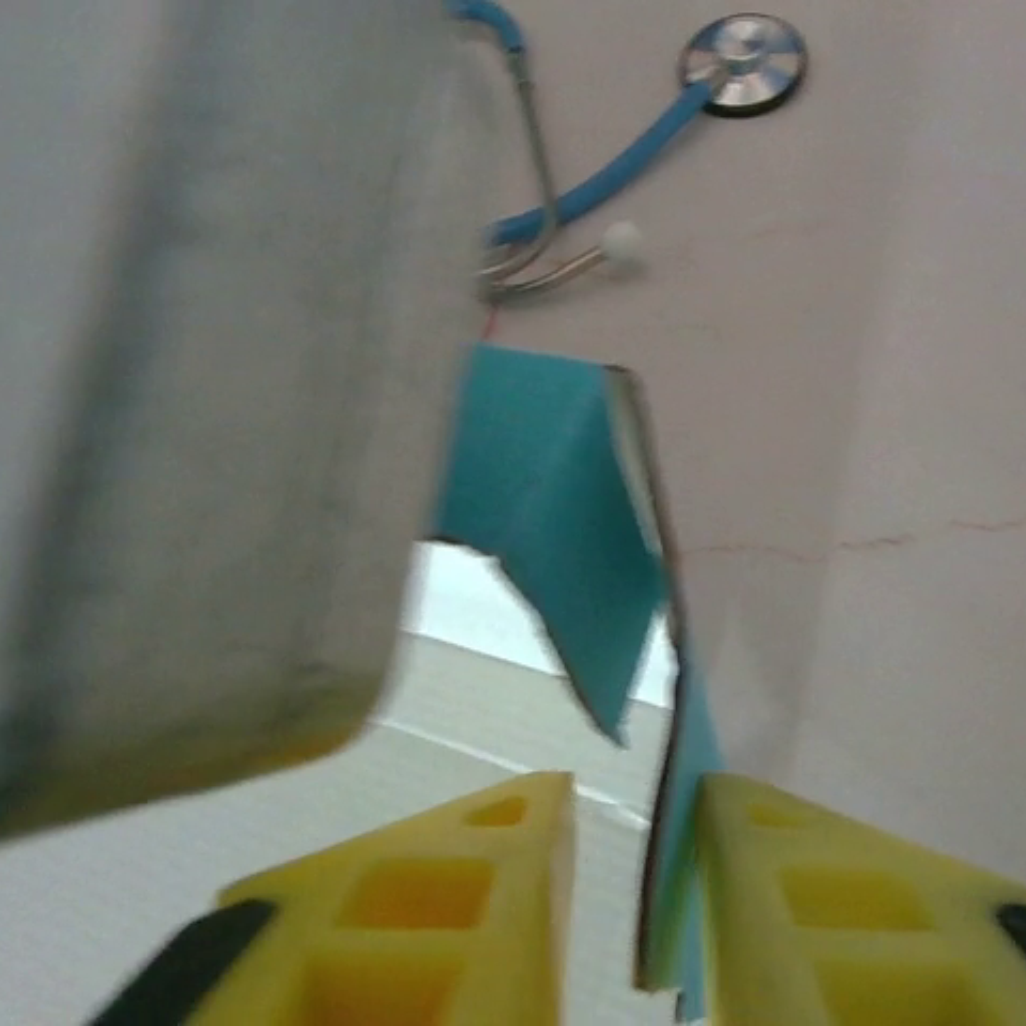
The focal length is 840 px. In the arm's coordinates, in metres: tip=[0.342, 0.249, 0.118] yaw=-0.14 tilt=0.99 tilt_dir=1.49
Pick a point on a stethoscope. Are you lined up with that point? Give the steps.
Stethoscope: pixel (742, 65)
Going straight down, the gripper lands at: (634, 813)
Offset right in the picture ≈ 0.031 m
Offset up in the picture ≈ 0.274 m
Picture right, in the arm's axes = (cos(yaw), sin(yaw)) = (cos(-0.14), sin(-0.14)) = (0.990, -0.140)
Picture up, in the arm's axes = (-sin(yaw), cos(yaw)) = (0.140, 0.990)
Move = offset right × picture right + offset up × picture up = 0.031 × (0.990, -0.140) + 0.274 × (0.140, 0.990) = (0.069, 0.267) m
Target = tip + move = (0.342, 0.249) + (0.069, 0.267) = (0.411, 0.516) m
Length of the move = √(0.069² + 0.267²) = 0.276 m
Lined up (within 0.02 m)? 0.276 ≥ 0.02, so no
